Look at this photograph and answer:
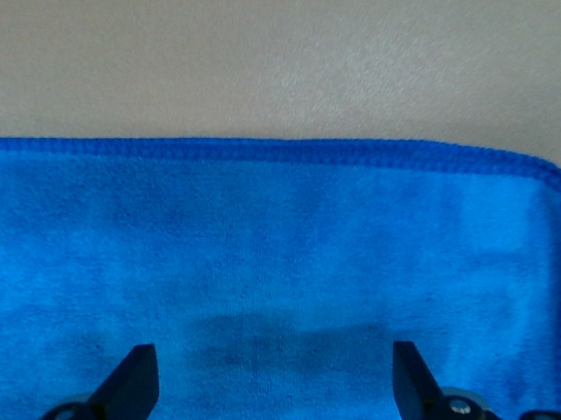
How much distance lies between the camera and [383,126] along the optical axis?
0.498 feet

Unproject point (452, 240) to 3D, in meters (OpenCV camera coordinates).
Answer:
(0.068, 0.012, 0.155)

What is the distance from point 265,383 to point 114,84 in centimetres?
13.3

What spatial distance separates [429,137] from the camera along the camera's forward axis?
5.99 inches

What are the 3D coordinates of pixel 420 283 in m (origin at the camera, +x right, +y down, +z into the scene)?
(0.057, 0.030, 0.159)

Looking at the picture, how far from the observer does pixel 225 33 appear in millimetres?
148

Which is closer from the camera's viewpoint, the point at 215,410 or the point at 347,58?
the point at 347,58

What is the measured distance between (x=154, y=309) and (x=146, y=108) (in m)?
0.08

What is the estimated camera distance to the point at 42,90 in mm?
153

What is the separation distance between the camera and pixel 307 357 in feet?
0.54

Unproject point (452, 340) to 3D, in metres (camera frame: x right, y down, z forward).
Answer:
(0.071, 0.054, 0.162)

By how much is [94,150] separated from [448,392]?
17.2cm

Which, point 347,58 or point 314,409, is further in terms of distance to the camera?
point 314,409

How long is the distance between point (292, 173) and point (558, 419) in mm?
109

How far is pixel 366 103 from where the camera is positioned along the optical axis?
150 mm

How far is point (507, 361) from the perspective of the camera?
0.533 feet

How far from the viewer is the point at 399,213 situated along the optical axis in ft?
0.51

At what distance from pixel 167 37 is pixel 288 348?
5.13 inches

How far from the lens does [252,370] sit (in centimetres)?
16.7

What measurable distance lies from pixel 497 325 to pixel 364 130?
3.86 inches
